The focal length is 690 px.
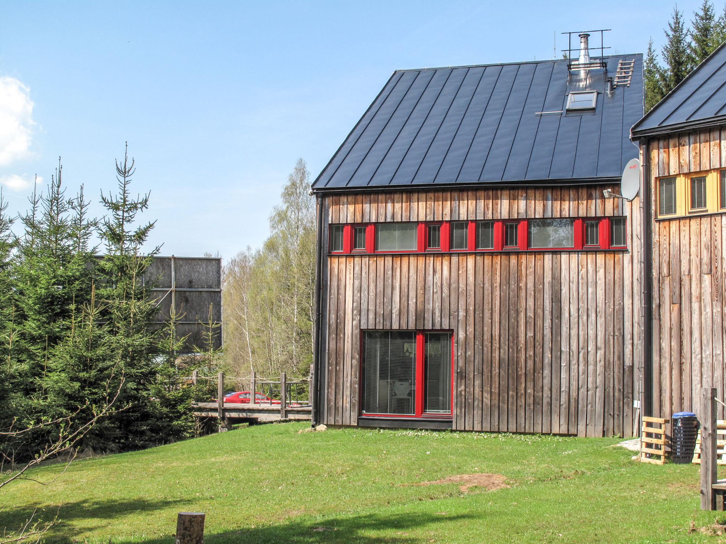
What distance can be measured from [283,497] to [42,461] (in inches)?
419

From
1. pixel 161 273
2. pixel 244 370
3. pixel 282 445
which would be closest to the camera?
pixel 282 445

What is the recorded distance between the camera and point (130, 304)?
733 inches

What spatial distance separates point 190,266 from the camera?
26250 mm

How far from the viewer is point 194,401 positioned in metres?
21.5

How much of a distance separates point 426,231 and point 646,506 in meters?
9.58

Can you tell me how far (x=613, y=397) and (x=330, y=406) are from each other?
21.9 ft

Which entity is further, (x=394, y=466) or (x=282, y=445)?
(x=282, y=445)

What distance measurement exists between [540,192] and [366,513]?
31.4 feet

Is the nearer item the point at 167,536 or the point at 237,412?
the point at 167,536

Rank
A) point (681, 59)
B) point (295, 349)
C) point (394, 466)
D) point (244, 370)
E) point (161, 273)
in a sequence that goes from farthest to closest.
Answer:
point (244, 370) > point (295, 349) > point (681, 59) > point (161, 273) > point (394, 466)

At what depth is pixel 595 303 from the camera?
15656mm

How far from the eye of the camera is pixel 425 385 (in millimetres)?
16688

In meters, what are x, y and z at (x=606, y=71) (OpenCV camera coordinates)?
(6.97, -5.77, 19.83)

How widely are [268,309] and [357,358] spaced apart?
924 inches

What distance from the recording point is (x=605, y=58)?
69.2ft

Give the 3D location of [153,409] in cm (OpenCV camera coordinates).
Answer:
(-557, 366, 1842)

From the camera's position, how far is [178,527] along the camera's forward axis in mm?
5316

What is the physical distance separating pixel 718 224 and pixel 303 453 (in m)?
9.00

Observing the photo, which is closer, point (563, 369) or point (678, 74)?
point (563, 369)

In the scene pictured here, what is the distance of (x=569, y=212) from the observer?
1597 cm

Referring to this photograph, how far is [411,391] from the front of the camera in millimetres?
16766

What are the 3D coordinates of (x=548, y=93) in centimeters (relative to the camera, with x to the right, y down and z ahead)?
(529, -510, 1975)
